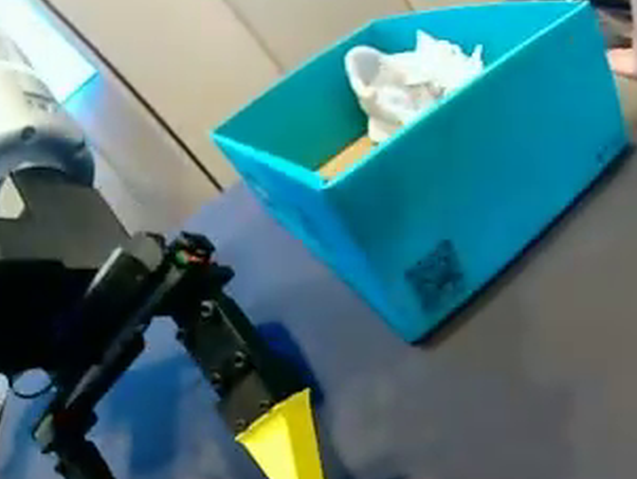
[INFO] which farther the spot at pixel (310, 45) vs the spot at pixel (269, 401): spot at pixel (310, 45)
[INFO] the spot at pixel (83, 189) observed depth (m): 0.19
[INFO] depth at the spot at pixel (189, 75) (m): 1.79
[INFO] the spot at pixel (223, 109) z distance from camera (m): 1.90
